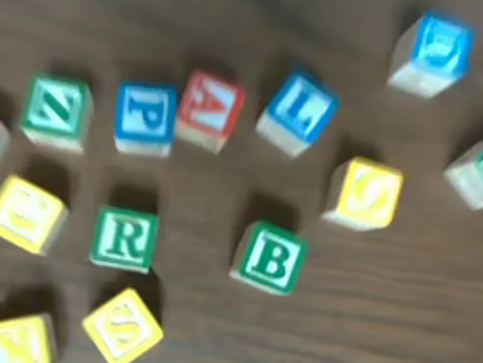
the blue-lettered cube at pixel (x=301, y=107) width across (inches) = 1.2
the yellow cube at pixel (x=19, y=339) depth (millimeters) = 272
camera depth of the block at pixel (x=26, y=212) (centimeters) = 27.9
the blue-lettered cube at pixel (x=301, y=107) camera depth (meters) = 0.296
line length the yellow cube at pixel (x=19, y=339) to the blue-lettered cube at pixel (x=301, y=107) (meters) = 0.186
